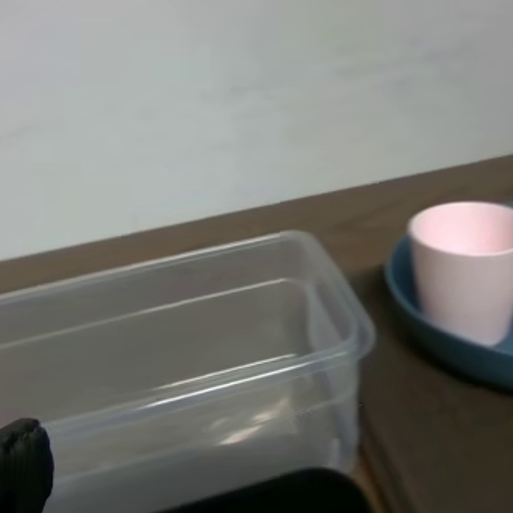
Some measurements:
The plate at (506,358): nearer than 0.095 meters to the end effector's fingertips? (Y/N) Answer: N
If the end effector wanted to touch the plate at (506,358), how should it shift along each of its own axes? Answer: 0.126 meters to the right; 0.100 meters down; 0.162 meters forward
